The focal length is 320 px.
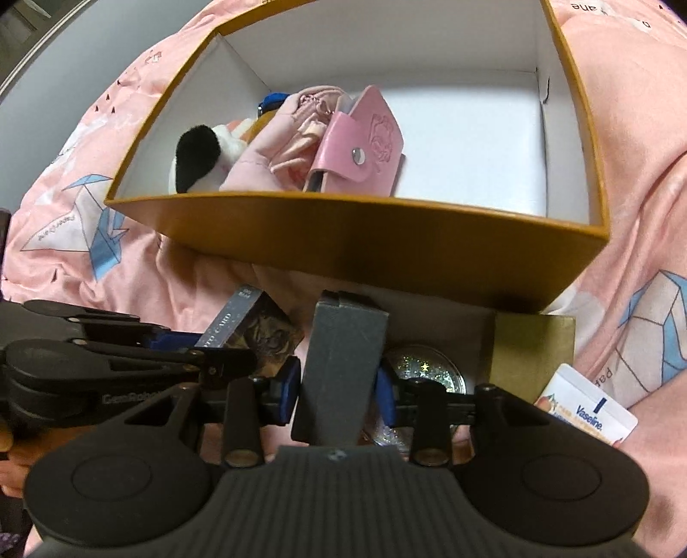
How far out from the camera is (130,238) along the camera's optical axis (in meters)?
0.246

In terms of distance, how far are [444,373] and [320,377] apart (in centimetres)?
9.0

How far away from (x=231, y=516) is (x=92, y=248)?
0.929 feet

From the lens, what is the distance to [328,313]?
12.5cm

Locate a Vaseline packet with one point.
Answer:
(588, 412)

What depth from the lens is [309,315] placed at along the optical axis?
21.5cm

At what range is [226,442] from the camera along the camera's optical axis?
63 millimetres

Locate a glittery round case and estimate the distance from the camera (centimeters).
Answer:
(430, 369), 18.1 centimeters

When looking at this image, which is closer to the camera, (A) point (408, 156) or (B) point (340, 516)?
(B) point (340, 516)

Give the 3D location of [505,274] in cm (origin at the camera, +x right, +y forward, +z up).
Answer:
(7.1, 11.9, 0.8)

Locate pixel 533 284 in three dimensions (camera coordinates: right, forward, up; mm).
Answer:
(86, 118, 4)

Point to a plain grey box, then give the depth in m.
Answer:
(344, 365), 0.122 m

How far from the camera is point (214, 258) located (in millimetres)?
253

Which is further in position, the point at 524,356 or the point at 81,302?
the point at 81,302

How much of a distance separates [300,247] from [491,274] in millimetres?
97

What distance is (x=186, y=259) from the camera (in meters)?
0.257

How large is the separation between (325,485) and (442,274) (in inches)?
4.66

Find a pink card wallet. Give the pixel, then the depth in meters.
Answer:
[365,146], 0.173 meters

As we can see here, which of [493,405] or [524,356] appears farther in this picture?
[524,356]

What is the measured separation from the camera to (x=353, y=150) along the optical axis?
0.166 m

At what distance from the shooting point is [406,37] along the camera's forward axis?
0.655 ft

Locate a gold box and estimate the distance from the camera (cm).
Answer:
[533, 352], 13.0 cm

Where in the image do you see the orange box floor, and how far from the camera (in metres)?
(472,142), 0.202 metres
